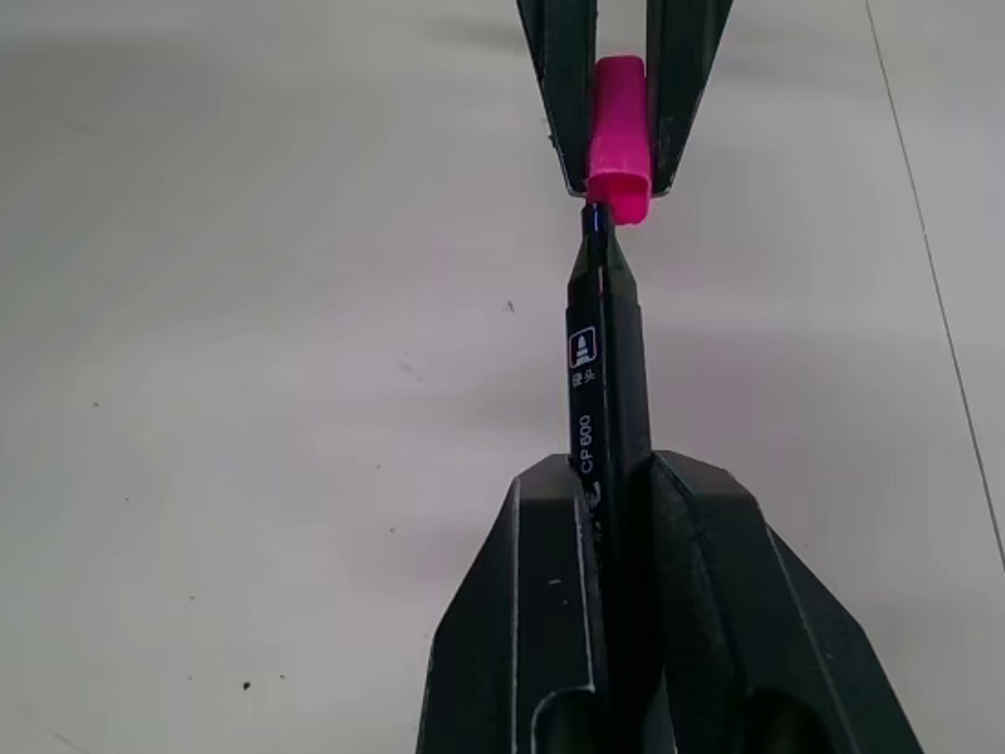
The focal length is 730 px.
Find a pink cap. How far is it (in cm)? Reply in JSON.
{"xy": [617, 154], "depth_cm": 11.6}
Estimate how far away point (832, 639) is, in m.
0.062
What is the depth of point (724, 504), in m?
0.074
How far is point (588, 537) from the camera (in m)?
0.073
